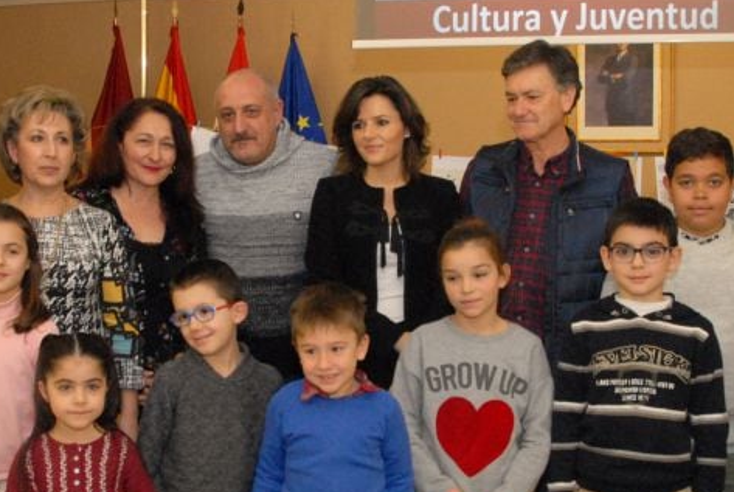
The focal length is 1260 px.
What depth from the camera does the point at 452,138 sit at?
800cm

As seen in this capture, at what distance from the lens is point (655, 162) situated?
7.51 meters

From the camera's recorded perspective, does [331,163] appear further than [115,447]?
Yes

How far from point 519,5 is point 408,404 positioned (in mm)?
1400

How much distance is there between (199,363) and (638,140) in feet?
17.0

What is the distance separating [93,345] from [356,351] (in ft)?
1.89

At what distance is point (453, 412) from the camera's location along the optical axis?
2941 millimetres

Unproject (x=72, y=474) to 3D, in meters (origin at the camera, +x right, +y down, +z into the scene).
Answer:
(-0.64, 0.49, 2.70)

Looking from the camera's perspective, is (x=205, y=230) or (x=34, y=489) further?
(x=205, y=230)

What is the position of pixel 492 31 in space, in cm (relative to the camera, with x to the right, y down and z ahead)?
(37, -64, 382)

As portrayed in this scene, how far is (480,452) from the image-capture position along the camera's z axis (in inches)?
116

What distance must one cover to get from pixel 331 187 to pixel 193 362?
65 centimetres

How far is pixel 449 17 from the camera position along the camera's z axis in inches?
151

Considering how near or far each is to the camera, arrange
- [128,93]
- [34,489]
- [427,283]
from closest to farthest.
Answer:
[34,489] < [427,283] < [128,93]

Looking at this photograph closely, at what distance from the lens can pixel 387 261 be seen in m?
3.21

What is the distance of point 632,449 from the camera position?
2.89 meters

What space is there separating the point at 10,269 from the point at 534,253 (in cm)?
130

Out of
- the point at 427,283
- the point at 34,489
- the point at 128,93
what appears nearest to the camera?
the point at 34,489

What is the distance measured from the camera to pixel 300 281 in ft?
10.9

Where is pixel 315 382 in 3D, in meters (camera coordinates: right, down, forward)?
(-0.11, 0.30, 2.79)

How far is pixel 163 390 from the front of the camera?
2841 millimetres

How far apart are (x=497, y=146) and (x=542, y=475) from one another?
0.87 meters

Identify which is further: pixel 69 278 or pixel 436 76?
pixel 436 76
